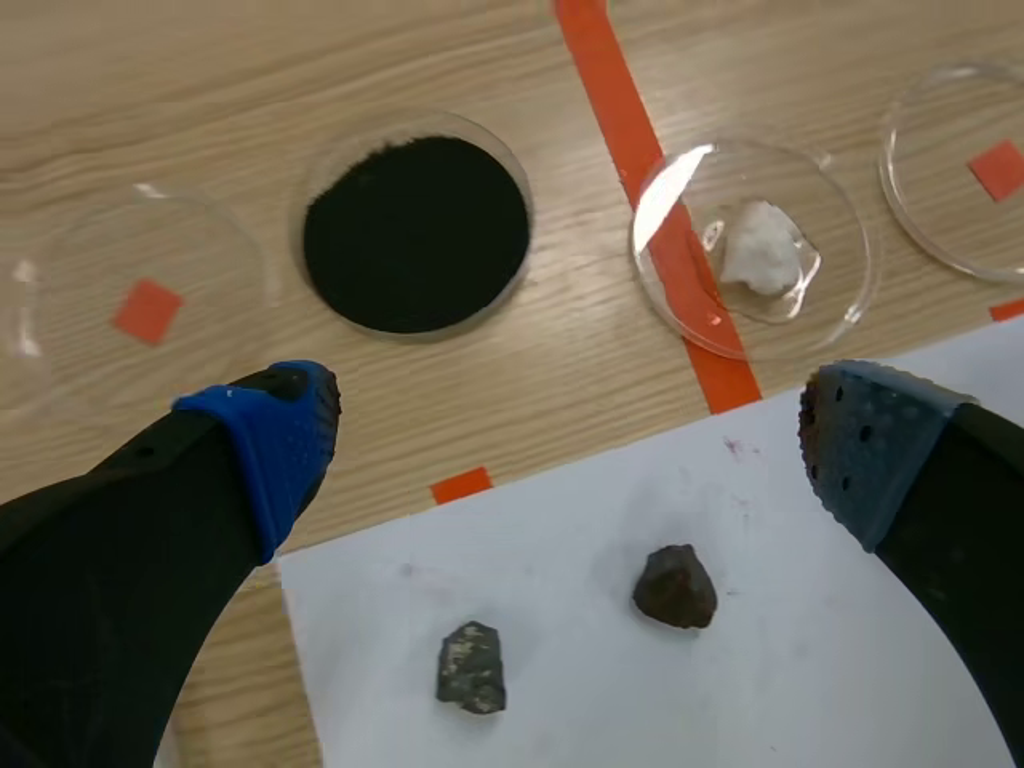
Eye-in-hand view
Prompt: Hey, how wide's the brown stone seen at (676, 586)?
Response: Approximately 25 millimetres.

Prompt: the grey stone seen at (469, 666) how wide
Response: Approximately 20 millimetres.

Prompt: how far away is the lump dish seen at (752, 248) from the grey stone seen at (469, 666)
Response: Approximately 170 millimetres.

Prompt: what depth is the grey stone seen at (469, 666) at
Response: Approximately 189 millimetres.

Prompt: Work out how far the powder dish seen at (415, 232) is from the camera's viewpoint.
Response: Approximately 234 millimetres.

